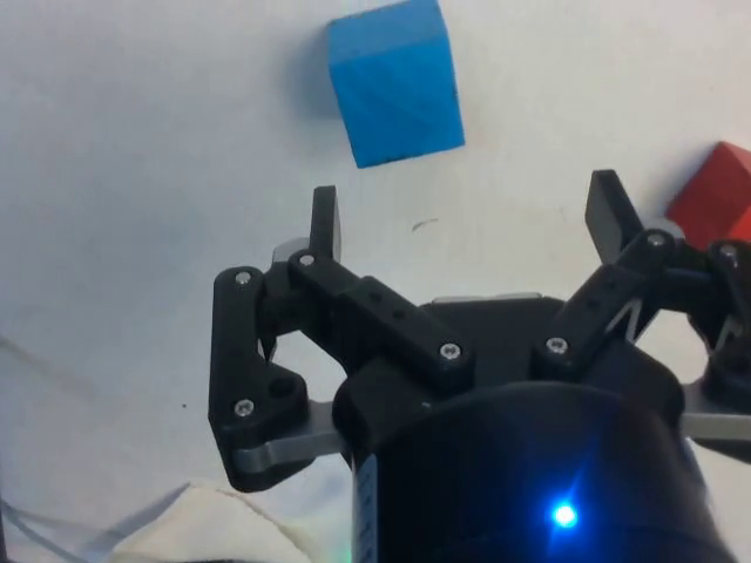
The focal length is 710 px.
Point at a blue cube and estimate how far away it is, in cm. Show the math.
Location: (390, 53)
Opposite edges: (337, 95), (453, 69)
Span in the image = sqrt((453 - 337)^2 + (95 - 69)^2) = 119 px
Actual span ≈ 4.8 cm
Distance = focal length * actual span / span in the image = 710 * 4.8 / 119 = 28.6 cm
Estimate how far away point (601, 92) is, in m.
0.35
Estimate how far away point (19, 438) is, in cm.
50.6
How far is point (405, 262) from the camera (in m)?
0.41
